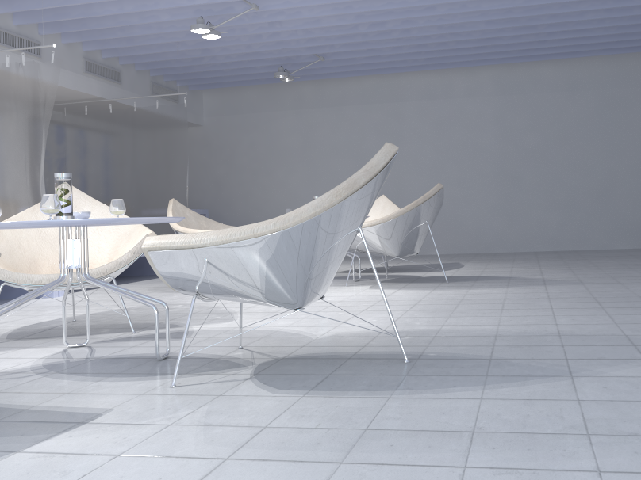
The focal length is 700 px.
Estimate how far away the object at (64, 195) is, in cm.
269.4
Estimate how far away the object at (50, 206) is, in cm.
243.5
